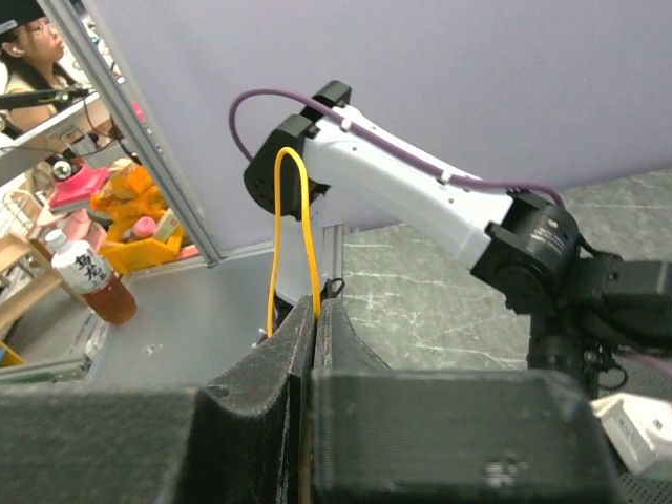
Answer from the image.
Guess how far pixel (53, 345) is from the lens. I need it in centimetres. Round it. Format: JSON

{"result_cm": 223}

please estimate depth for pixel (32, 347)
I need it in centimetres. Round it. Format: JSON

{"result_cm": 228}

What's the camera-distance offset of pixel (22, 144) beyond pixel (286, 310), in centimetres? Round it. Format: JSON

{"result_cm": 19}

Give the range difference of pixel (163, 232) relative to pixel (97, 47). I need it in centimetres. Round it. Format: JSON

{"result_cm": 33}

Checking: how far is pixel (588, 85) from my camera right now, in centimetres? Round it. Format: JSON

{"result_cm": 78}

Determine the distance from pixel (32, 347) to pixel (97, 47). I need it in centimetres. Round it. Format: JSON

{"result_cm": 209}

